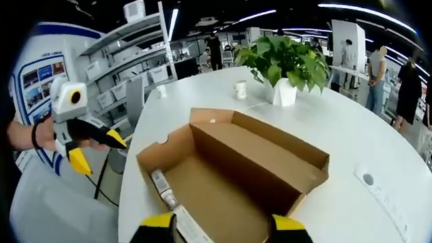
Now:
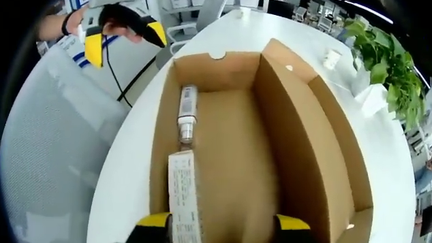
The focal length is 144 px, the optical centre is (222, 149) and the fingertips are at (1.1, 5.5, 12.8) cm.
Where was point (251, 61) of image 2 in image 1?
[186, 132]
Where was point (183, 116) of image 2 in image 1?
[163, 191]
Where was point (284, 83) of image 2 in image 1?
[214, 135]
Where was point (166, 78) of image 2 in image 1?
[141, 172]
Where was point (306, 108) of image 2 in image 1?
[241, 141]
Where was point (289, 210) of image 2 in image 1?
[272, 207]
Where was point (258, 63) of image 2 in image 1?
[191, 131]
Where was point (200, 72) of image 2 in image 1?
[158, 157]
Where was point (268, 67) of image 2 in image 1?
[199, 130]
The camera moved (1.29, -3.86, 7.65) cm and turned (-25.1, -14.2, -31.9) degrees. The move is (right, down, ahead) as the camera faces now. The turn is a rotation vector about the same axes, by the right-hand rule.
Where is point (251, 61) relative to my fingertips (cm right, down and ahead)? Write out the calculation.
In image 1: (186, 132)
Lens distortion: too large to triangulate
Estimated depth ≈ 21.5 cm
Right of the camera ≈ 5.2 cm
Down from the camera ≈ -15.5 cm
From the fingertips = (right, down, depth) - fingertips = (5.2, -15.5, 21.5) - (1.1, 5.5, 12.8) = (4.1, -21.0, 8.7) cm
Between the fingers? no
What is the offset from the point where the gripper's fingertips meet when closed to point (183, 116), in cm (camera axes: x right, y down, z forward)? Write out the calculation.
In image 1: (163, 191)
Lens distortion: too large to triangulate
Estimated depth ≈ 21.2 cm
Right of the camera ≈ -5.9 cm
Down from the camera ≈ -5.2 cm
From the fingertips = (right, down, depth) - fingertips = (-5.9, -5.2, 21.2) - (1.1, 5.5, 12.8) = (-7.0, -10.7, 8.4) cm
Between the fingers? no
